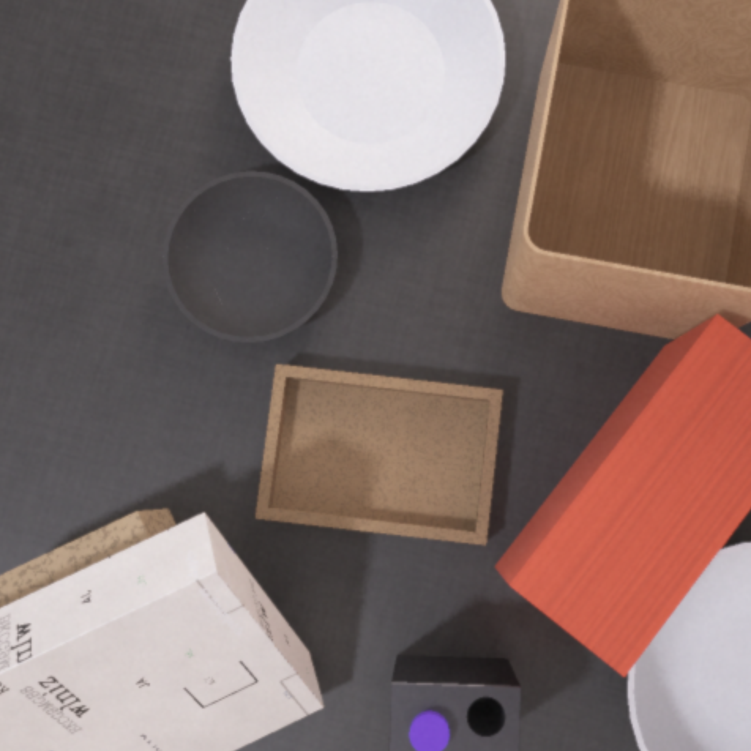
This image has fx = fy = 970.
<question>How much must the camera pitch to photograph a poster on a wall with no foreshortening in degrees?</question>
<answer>83 deg</answer>
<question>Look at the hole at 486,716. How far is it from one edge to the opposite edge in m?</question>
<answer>0.018 meters</answer>
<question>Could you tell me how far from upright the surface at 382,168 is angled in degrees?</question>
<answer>56 deg</answer>
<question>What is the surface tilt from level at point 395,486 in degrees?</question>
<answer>0 deg</answer>
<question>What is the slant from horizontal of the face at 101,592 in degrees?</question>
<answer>42 deg</answer>
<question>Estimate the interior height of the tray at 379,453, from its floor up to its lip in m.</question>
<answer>0.013 meters</answer>
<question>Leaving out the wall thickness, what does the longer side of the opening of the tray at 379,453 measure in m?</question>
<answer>0.113 meters</answer>
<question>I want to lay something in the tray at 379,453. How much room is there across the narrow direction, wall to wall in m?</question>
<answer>0.072 meters</answer>
